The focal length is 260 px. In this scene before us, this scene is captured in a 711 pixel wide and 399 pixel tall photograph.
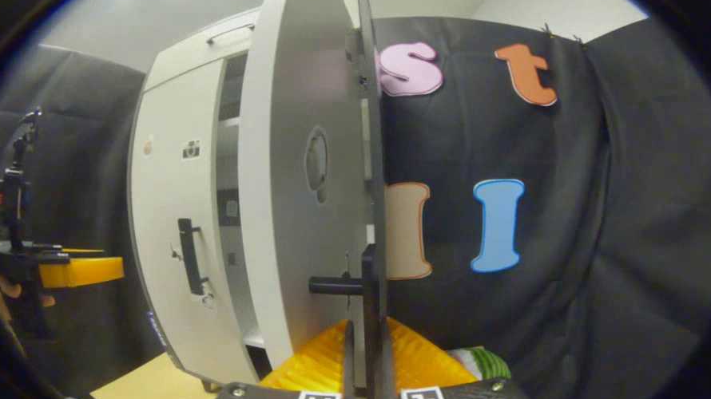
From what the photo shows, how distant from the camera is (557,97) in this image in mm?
481

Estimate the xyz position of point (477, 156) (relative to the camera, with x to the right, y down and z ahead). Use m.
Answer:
(0.289, -0.122, 0.559)

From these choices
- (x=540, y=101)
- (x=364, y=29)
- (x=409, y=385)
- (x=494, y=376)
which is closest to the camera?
(x=409, y=385)

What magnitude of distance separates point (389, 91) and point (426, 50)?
18.2 cm

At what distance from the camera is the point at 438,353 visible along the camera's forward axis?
9.1 centimetres

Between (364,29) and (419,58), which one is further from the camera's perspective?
(419,58)

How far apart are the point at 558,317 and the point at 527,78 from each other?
79.6cm

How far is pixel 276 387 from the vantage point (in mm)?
68

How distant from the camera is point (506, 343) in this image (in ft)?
1.92

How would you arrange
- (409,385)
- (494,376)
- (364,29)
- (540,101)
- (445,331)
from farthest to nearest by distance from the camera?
(445,331)
(540,101)
(494,376)
(364,29)
(409,385)

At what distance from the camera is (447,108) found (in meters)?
0.56

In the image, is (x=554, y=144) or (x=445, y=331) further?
(x=445, y=331)

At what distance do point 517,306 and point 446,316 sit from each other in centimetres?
21.3

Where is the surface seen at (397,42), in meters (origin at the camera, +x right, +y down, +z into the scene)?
(0.110, -0.490, 0.576)

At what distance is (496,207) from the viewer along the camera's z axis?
0.56 meters

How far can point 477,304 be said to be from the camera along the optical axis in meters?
0.59

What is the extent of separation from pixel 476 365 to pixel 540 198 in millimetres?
509

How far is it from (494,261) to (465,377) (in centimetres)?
60.0

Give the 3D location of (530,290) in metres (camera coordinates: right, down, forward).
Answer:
(0.486, 0.275, 0.550)

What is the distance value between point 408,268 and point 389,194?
217mm

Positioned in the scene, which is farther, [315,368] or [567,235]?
[567,235]

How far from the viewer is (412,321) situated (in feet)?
2.07

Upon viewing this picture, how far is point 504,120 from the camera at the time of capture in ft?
1.75
